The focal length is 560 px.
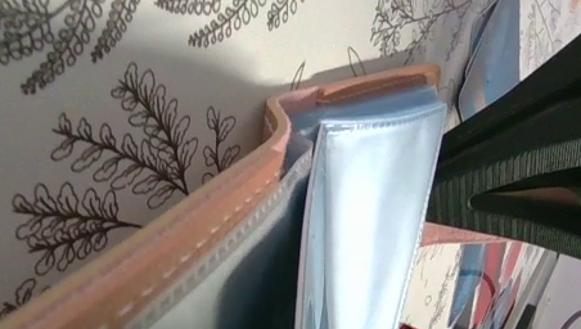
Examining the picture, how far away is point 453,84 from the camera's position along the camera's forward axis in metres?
0.18

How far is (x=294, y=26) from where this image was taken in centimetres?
9.9

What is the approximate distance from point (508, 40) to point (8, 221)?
0.21 metres

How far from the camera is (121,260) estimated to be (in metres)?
0.07

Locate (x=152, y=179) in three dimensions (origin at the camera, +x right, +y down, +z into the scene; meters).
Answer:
(-0.020, 0.002, 0.080)

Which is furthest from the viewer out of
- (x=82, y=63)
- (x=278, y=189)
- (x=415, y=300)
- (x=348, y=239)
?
(x=415, y=300)

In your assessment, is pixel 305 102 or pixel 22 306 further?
pixel 305 102

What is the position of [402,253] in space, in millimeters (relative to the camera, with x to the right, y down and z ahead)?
(29, 23, 142)

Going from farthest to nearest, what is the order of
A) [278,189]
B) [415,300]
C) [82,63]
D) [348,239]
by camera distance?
[415,300] > [348,239] > [278,189] > [82,63]

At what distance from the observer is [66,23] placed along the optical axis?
0.06 metres

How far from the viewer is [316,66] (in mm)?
109

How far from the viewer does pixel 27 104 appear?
2.40 inches

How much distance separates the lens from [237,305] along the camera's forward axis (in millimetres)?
88

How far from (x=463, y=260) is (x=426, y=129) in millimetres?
157

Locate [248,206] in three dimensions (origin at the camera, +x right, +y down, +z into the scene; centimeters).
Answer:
(-0.7, 0.7, 8.9)

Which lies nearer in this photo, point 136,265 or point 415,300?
point 136,265

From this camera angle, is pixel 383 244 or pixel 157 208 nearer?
pixel 157 208

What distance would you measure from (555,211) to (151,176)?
0.13 m

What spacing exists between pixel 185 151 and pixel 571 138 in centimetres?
10.1

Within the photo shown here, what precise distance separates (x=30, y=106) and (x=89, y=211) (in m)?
0.02

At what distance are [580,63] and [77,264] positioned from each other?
13.9cm

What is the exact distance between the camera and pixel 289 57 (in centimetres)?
10.0

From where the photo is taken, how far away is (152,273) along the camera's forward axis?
7.5cm
